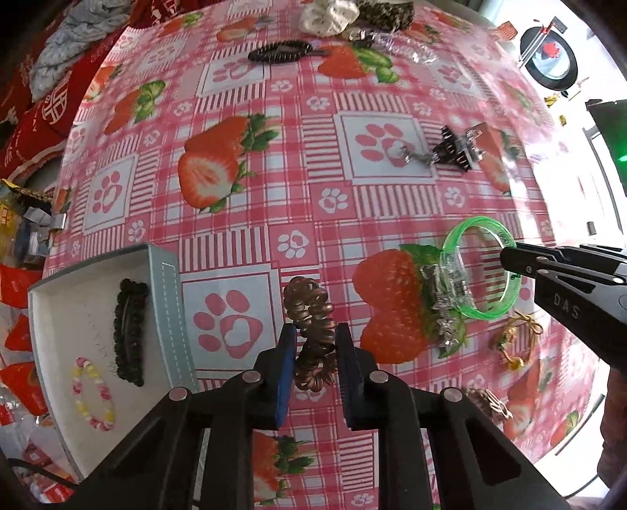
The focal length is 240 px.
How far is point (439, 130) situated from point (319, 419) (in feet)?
0.835

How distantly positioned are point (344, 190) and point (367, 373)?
12.4 centimetres

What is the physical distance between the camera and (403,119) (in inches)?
6.79

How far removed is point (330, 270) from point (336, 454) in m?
0.135

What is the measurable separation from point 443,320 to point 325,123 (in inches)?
6.83

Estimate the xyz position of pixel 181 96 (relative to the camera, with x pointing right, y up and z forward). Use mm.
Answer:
(-139, 176, 173)

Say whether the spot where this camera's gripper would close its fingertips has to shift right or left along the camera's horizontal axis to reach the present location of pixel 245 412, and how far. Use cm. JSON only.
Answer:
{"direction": "left", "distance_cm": 2.0}

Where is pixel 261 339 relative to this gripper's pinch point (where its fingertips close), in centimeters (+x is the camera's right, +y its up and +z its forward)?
(-3.5, -1.0, 1.7)

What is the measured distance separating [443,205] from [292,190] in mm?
114

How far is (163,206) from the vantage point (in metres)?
0.157

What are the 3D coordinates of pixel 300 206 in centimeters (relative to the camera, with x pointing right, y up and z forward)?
(-1.1, 4.2, 15.9)

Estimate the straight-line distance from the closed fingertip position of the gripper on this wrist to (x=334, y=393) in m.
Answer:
0.051

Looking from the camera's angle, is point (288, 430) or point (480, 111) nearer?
point (288, 430)

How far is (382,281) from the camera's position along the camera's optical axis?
154 millimetres

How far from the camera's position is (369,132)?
16.9cm

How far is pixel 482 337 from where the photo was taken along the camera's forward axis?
150 mm

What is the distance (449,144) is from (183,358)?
0.824 ft

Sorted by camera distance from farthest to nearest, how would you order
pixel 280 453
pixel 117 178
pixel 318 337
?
pixel 117 178 → pixel 280 453 → pixel 318 337

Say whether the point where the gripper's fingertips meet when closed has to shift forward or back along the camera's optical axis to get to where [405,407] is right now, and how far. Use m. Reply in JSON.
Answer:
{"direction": "back", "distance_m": 0.074}

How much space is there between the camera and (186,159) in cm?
16.2

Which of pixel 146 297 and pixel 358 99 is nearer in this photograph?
pixel 146 297

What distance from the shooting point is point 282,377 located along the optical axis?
75mm

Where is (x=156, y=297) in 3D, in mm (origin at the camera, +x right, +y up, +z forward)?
(-91, -17, 115)

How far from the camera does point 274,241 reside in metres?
0.155

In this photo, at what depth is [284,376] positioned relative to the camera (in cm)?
7.7

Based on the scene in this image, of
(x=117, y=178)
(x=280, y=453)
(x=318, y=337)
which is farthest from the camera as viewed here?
(x=117, y=178)
